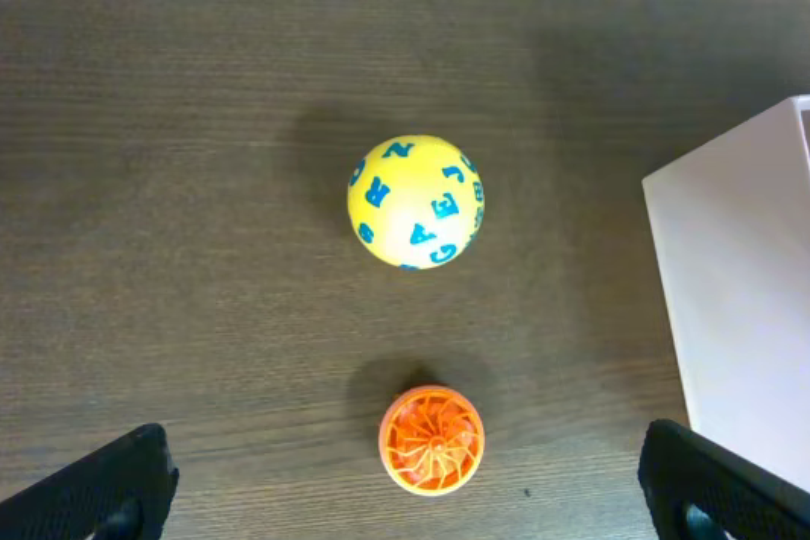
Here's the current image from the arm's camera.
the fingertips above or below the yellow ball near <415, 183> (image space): below
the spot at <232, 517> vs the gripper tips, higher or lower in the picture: lower
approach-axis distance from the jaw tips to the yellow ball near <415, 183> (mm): 141
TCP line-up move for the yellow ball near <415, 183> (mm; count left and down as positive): -2, -13
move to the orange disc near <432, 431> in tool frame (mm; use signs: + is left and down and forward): -10, 99, 109
